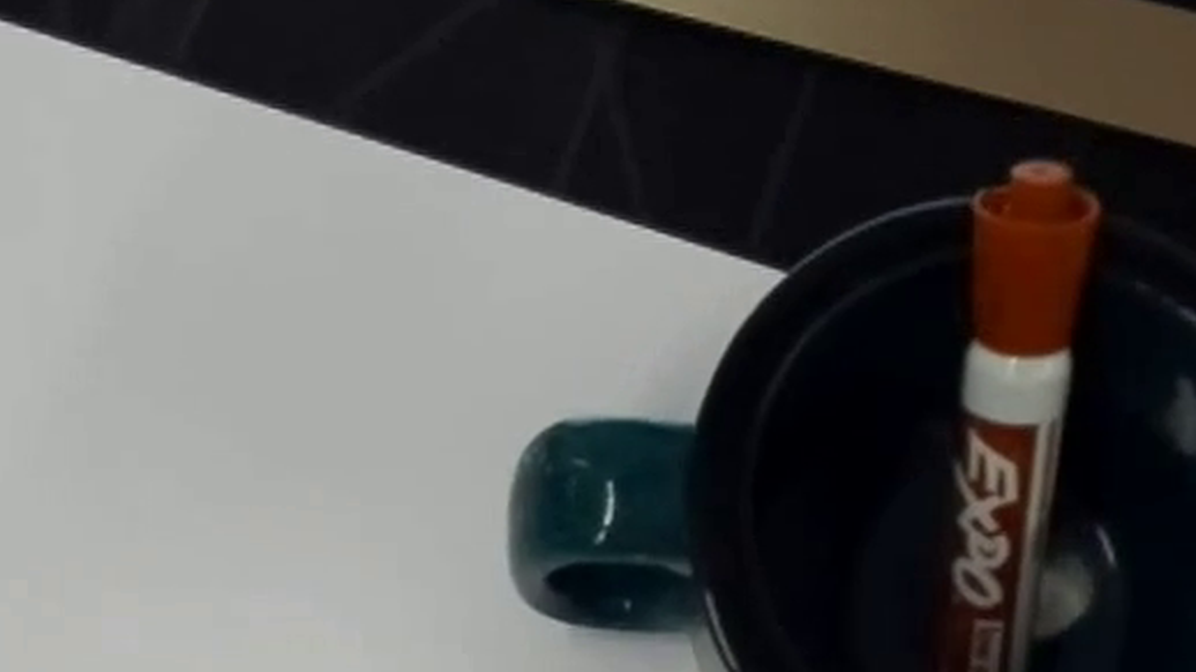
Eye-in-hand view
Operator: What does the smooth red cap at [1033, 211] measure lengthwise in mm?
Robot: 30 millimetres
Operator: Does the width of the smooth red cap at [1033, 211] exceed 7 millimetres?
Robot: yes
